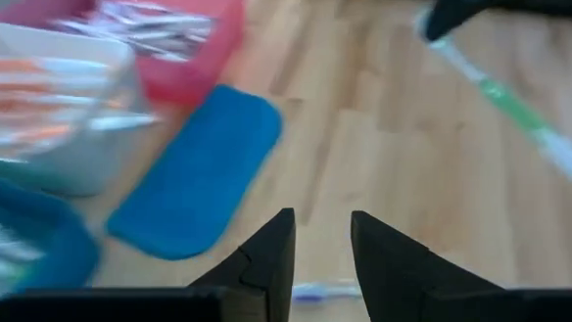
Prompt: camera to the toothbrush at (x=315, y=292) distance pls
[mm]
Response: approx. 250 millimeters

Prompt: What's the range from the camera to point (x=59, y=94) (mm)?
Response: approx. 297 millimeters

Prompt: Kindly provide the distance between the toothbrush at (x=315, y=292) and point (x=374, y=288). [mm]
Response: approx. 182 millimeters

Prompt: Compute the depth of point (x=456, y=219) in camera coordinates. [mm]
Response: approx. 286 millimeters

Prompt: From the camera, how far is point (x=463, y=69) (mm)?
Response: approx. 408 millimeters

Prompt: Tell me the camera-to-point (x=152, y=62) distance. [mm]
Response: approx. 322 millimeters

